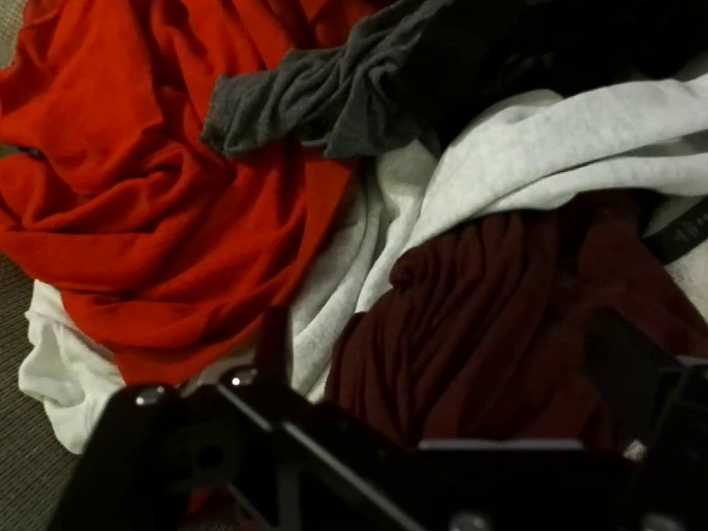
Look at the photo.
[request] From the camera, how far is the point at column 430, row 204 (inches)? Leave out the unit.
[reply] 10.7
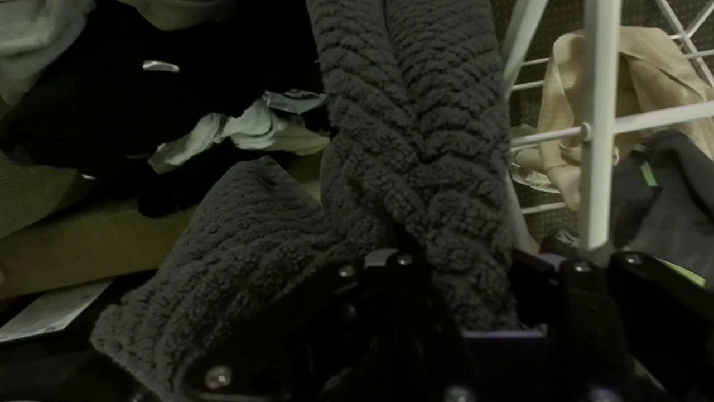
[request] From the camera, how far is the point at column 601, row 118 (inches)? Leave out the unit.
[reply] 9.9
